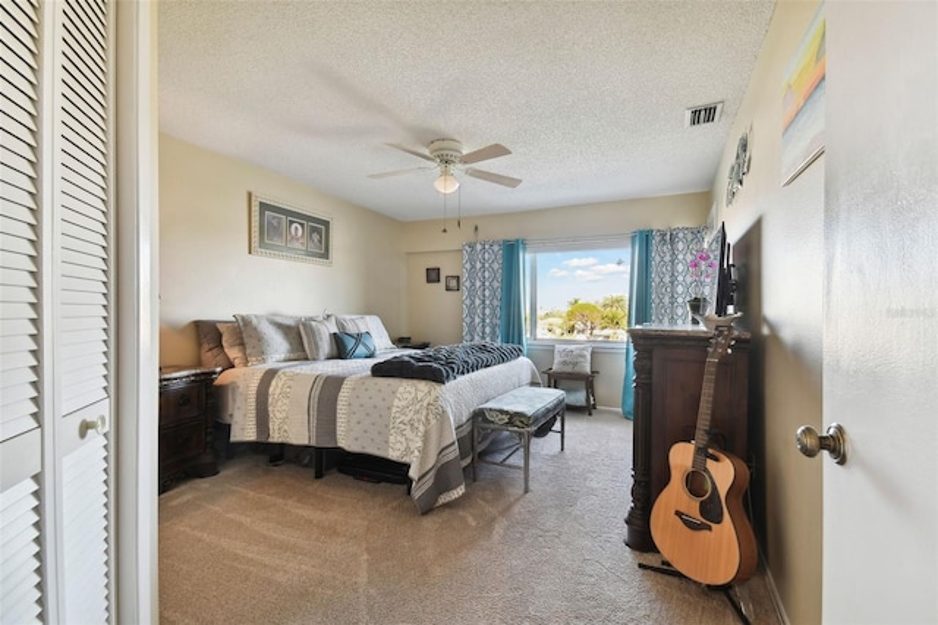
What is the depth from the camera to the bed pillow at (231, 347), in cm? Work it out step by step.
Edges: (226, 321), (239, 367)
Real size across the line of sight ≈ 37.5 cm
Size in the image = √((239 − 226)² + (367 − 321)²) = 48 px
Focal length ≈ 410 px
Distance from the camera = focal length × real size / size in the image = 410 × 37.5 / 48 = 320.3 cm
